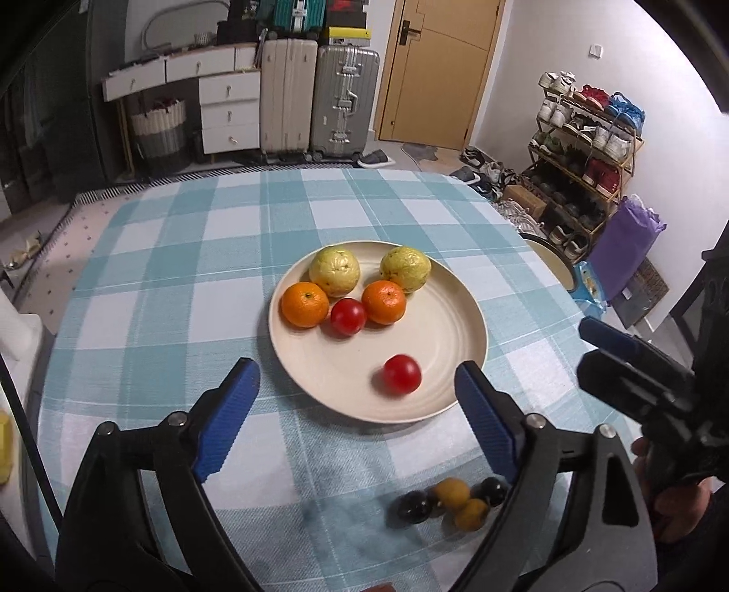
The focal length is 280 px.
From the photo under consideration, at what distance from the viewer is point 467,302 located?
272 millimetres

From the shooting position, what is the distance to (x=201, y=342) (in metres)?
0.221

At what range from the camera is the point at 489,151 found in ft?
6.871

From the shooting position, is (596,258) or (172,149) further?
(172,149)

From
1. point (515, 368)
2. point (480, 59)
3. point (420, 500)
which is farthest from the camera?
point (480, 59)

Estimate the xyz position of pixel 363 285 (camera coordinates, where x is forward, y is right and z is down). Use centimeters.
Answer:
(29.0, 0.6, 0.0)

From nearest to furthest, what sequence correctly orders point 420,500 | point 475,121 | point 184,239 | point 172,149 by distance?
point 420,500 → point 184,239 → point 172,149 → point 475,121

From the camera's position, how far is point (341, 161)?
158.4cm

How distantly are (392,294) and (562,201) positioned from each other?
1607mm

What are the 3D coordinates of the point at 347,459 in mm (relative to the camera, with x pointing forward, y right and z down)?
(175, -8, 126)

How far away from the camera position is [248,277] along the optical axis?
28.4 centimetres

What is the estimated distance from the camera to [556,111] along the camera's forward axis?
1.067m

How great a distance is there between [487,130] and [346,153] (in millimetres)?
1434

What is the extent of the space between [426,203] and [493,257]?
0.487ft

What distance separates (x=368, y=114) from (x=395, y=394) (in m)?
1.633

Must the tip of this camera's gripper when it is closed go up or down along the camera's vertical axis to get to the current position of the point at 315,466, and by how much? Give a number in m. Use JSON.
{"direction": "down", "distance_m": 0.094}

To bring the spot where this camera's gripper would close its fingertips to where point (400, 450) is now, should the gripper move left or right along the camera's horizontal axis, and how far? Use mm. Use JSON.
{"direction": "right", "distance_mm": 33}

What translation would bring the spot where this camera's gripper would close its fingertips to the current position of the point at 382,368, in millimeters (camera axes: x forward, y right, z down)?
(99, 21, 35)

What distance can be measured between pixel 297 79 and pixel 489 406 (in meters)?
1.623

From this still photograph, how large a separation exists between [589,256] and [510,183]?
77.7 cm

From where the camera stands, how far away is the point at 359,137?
5.011ft

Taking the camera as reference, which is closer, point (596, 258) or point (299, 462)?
point (299, 462)

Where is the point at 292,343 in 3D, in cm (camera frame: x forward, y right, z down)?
(22.8, -5.5, 4.9)

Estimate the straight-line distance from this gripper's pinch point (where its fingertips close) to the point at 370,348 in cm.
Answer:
11.3

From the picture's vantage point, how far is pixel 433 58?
159.0cm

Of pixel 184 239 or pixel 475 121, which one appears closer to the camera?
pixel 184 239

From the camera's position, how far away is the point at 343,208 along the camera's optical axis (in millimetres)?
400
